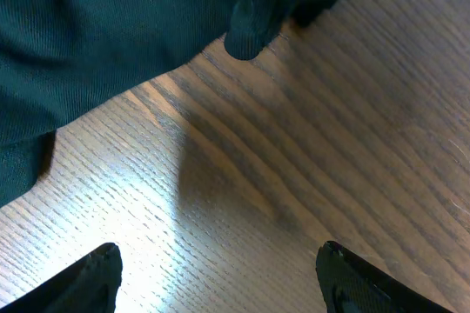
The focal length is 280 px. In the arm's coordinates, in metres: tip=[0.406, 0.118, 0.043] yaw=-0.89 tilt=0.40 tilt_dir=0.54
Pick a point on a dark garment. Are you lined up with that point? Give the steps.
Dark garment: at (41, 56)
Where the gripper would land: (213, 215)
Error right in the picture ≈ -0.074 m
Error up in the picture ≈ 0.074 m
Picture right, in the arm's axes = (cos(yaw), sin(yaw)) = (cos(-0.89), sin(-0.89)) = (0.629, -0.777)
Picture up, in the arm's axes = (-sin(yaw), cos(yaw)) = (0.777, 0.629)
Move = error right · picture right + error up · picture up = -0.074 · (0.629, -0.777) + 0.074 · (0.777, 0.629) = (0.011, 0.104) m
New position = tip + move = (0.406, 0.118) + (0.011, 0.104) = (0.417, 0.222) m
Distance to move = √(0.011² + 0.104²) = 0.105 m
Lined up (within 0.02 m)? 0.105 ≥ 0.02, so no
